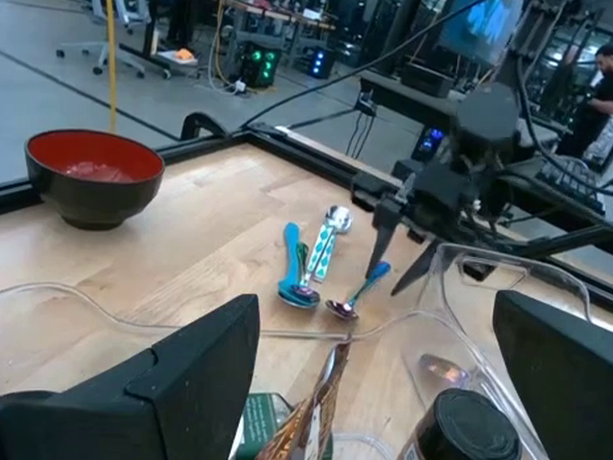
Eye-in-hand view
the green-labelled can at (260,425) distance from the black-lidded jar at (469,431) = 110 millimeters
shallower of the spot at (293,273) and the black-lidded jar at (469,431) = The black-lidded jar at (469,431)
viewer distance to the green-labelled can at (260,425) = 234 millimeters
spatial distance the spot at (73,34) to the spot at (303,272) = 4762 millimeters
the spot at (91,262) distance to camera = 378 millimeters
